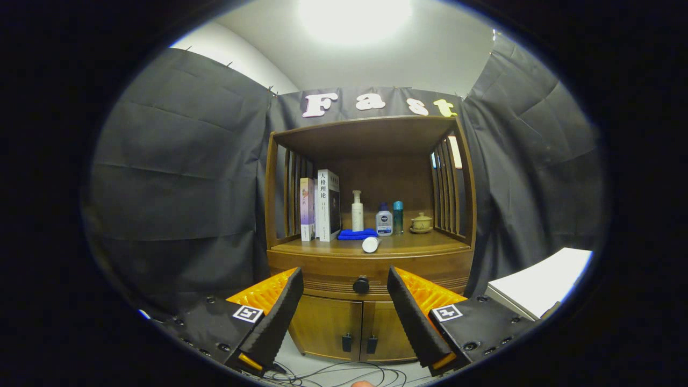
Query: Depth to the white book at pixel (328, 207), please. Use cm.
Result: Around 56.1 centimetres.
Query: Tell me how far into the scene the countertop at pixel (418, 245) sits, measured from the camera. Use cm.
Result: 44.3 centimetres from the camera.
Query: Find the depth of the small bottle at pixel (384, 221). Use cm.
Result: It's about 61.6 centimetres away.
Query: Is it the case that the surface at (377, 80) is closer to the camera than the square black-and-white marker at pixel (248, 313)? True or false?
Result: False.
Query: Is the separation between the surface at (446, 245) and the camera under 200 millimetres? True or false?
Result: False.
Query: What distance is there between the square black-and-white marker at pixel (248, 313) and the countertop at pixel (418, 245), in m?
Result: ~0.462 metres
